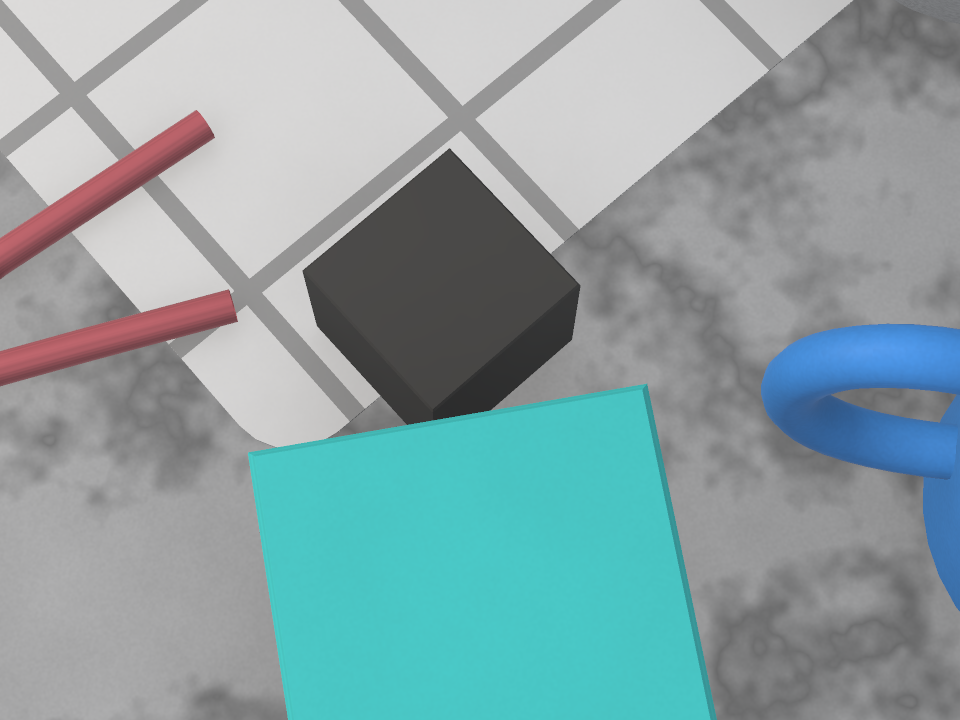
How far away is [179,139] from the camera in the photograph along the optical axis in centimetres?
39.0

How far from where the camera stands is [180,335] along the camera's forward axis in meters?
0.38

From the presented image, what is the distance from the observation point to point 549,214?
1.289 ft

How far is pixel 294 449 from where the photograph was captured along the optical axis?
12.43 inches

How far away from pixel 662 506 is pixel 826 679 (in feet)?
0.24

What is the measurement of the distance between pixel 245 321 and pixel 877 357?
0.13 meters

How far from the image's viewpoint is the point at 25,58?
0.40 metres

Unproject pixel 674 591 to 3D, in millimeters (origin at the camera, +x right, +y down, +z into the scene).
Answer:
(30, 35, 310)

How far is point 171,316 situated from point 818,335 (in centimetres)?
12.7

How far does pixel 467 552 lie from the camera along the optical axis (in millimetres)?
311

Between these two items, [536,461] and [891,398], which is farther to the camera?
[891,398]

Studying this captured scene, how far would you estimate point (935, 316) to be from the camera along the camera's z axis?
0.39 m

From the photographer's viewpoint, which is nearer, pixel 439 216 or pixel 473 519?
pixel 473 519

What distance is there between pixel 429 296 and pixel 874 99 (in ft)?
0.35

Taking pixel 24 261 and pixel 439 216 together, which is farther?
pixel 24 261

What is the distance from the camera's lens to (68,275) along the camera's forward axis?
0.39 meters

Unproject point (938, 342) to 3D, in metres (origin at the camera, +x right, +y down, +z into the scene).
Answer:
(0.068, -0.003, 0.304)

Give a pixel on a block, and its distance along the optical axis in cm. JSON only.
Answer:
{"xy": [442, 297], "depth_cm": 35.2}
